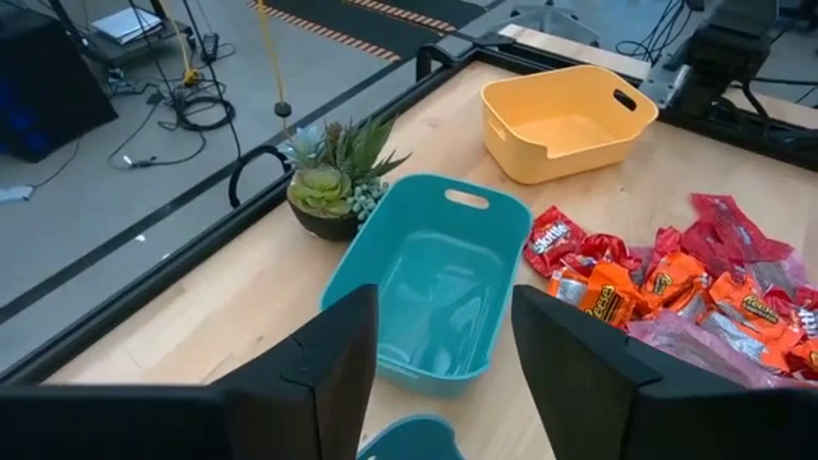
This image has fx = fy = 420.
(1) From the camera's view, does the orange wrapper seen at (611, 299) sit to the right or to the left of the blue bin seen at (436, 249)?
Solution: right
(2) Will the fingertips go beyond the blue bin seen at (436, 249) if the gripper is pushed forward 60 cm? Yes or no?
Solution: yes
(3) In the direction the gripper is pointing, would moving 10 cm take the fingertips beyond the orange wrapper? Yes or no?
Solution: no
